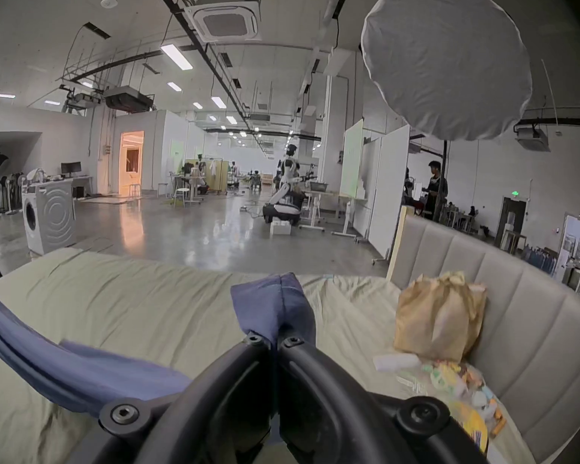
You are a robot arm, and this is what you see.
Q1. Please report the distance between the lens and pixel (358, 88).
A1. 5.13 meters

Q2. Please report the distance between the lens and pixel (180, 253).
A2. 2.27 meters

Q3. Please report the distance between the lens and pixel (282, 81).
A3. 6.06 meters

Q4. Please report the distance between the lens and pixel (307, 104).
A4. 6.34 meters

